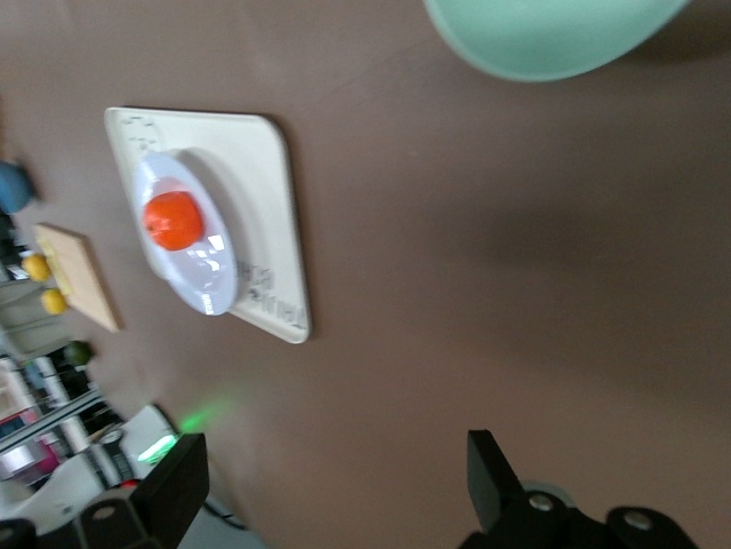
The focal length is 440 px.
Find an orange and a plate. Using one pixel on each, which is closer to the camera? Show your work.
Orange: pixel (171, 216), depth ~ 53.9 cm
Plate: pixel (199, 271), depth ~ 64.6 cm
Comparison: 53.9 < 64.6
Closer: orange
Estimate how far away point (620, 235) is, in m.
0.268
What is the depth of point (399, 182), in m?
0.361
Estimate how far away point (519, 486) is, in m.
0.116
